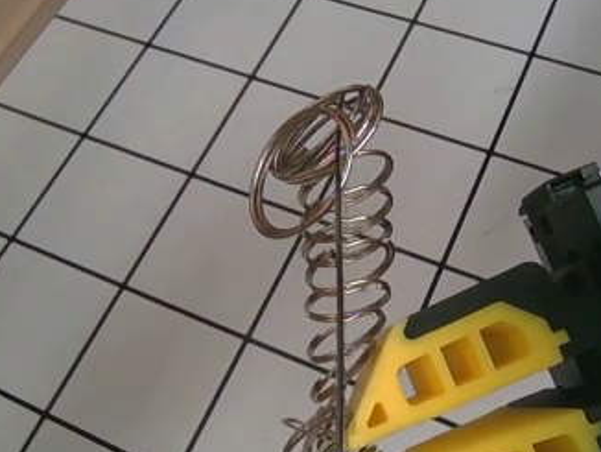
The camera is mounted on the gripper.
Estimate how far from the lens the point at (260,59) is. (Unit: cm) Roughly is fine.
61 centimetres.
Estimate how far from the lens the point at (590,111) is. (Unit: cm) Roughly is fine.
54 centimetres.
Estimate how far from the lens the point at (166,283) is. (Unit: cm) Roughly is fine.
52 centimetres.
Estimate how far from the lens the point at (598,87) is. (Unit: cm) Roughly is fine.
55 centimetres.
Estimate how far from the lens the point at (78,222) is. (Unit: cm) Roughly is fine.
55 centimetres.
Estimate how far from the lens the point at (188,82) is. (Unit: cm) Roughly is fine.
60 centimetres.
